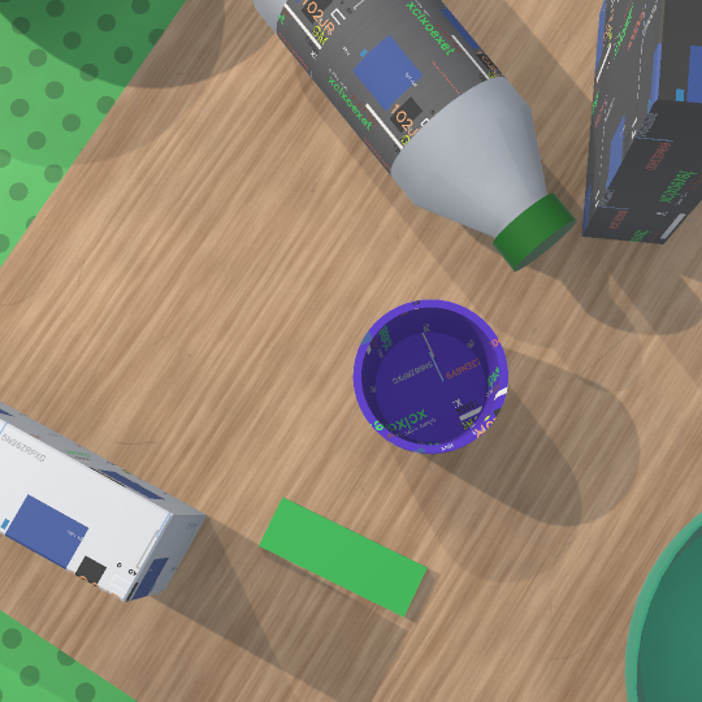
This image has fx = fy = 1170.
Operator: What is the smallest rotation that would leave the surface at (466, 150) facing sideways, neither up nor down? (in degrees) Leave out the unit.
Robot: 60
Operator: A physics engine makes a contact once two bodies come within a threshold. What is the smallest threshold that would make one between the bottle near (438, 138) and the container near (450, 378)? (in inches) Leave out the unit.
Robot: 0.9
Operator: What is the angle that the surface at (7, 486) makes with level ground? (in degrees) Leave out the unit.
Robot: 0
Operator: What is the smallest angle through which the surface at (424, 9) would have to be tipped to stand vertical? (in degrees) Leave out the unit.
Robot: 56
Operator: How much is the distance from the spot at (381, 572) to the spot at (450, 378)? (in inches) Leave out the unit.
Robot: 3.1
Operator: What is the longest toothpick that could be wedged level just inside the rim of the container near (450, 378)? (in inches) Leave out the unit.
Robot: 2.0
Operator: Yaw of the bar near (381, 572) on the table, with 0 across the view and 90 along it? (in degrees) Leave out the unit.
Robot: 26
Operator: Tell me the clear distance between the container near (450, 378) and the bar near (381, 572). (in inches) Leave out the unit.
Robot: 1.5
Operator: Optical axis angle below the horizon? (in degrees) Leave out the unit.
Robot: 81
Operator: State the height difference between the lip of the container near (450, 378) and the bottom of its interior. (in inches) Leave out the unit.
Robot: 1.4
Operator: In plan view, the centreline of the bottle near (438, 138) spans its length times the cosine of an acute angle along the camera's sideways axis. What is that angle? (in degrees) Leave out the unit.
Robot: 52
